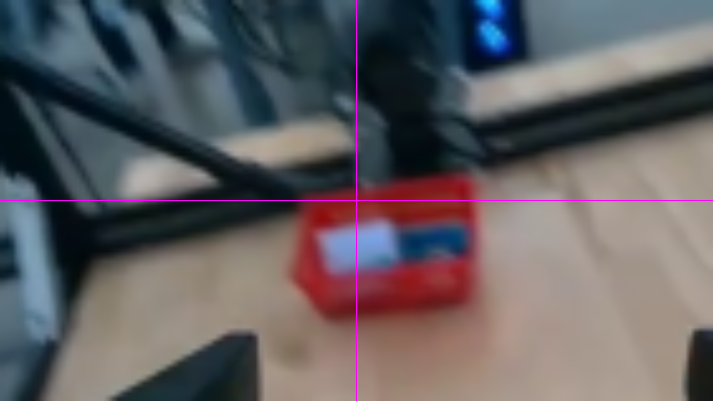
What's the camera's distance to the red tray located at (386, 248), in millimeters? 646 mm
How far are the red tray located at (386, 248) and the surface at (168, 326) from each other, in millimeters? 207 mm
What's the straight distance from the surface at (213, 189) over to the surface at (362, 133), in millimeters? 168 mm
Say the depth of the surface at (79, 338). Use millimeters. 706 mm
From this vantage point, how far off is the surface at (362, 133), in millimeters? 794 mm
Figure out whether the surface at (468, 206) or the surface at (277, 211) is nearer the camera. the surface at (468, 206)
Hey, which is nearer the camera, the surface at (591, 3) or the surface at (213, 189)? the surface at (213, 189)
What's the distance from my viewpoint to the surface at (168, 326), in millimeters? 685 mm
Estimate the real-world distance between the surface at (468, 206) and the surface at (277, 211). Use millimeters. 214 mm
